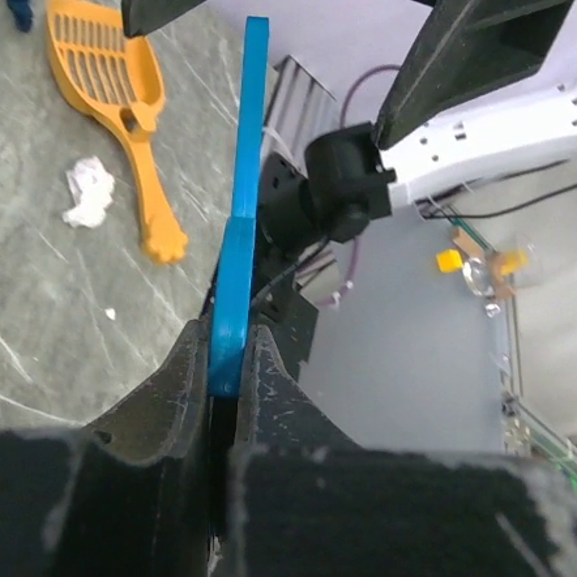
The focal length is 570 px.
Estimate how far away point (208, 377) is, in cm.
10.4
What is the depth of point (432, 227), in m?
0.860
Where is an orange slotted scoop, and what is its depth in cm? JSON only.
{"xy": [102, 64], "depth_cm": 51.5}
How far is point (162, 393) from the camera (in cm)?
9.4
